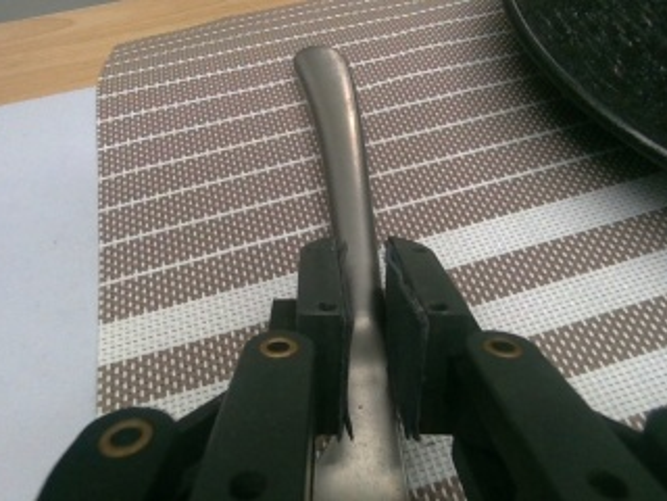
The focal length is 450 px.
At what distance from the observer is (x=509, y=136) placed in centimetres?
14.2

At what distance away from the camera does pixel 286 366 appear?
0.210 feet

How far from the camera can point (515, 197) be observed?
0.130 meters

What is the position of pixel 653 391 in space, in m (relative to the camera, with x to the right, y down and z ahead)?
(0.070, 0.031, 0.101)

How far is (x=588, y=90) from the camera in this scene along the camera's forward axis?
0.119 metres

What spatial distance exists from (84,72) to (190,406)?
16.9cm

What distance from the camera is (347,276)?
9.9 cm

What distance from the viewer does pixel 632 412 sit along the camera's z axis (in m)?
0.099

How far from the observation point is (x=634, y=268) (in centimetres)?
11.7

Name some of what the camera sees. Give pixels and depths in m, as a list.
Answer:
- placemat (217,209): 0.129 m
- metal utensil (342,136): 0.131 m

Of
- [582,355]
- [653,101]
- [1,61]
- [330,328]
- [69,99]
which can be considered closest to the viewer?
[330,328]

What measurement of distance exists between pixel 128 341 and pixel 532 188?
0.382ft

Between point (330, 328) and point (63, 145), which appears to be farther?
point (63, 145)

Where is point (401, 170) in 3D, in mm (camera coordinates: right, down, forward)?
(20, -24, 136)

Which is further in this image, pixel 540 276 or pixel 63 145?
pixel 63 145

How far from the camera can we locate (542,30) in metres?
0.133

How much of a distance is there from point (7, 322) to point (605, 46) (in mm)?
186

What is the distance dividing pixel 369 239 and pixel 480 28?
117mm
